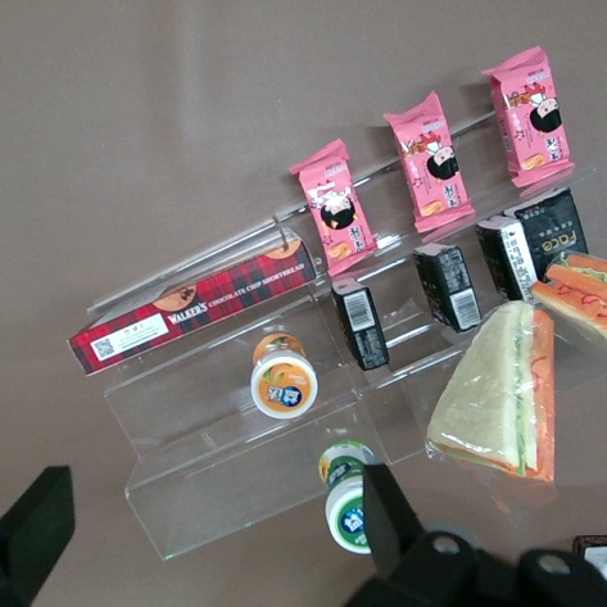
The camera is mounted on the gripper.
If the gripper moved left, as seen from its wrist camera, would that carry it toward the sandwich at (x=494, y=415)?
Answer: no
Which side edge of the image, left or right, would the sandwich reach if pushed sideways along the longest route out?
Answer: left
